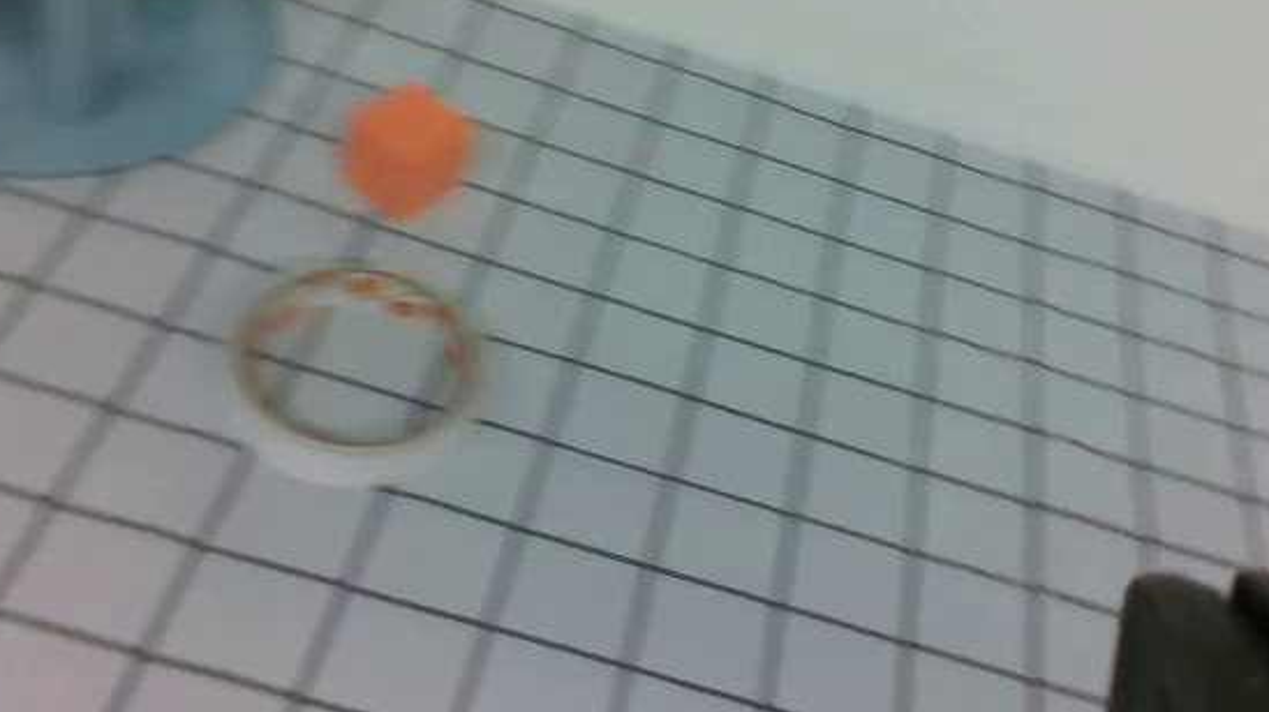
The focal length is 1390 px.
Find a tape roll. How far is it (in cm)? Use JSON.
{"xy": [324, 456], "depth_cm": 47.6}
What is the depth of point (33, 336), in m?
0.493
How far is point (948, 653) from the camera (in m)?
0.514
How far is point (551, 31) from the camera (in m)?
0.691
